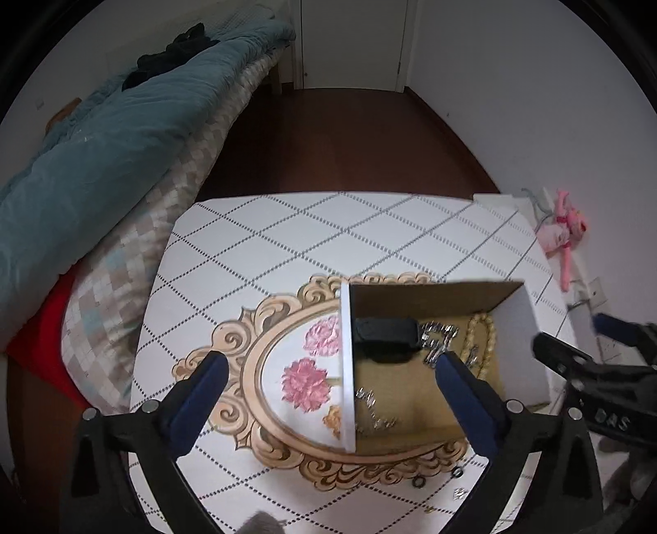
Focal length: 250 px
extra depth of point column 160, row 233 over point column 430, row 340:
82 mm.
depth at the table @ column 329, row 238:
291 mm.
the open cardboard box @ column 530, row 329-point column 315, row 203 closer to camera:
The open cardboard box @ column 530, row 329.
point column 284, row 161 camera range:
1078 mm.
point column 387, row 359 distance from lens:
217 mm.
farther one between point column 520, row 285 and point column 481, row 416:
Point column 520, row 285.
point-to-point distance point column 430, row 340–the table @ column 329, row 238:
159 mm.
